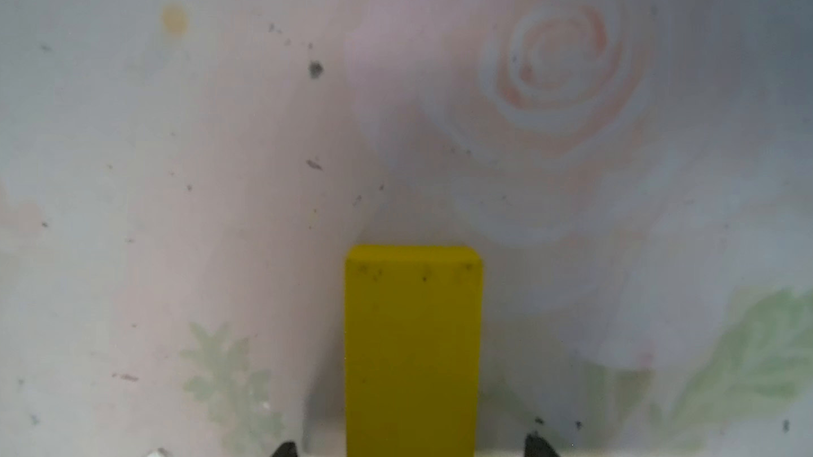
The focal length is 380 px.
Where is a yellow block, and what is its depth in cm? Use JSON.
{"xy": [412, 333], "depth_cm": 8.3}
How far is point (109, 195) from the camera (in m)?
0.09
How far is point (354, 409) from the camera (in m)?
0.09
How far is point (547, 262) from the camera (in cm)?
9.6
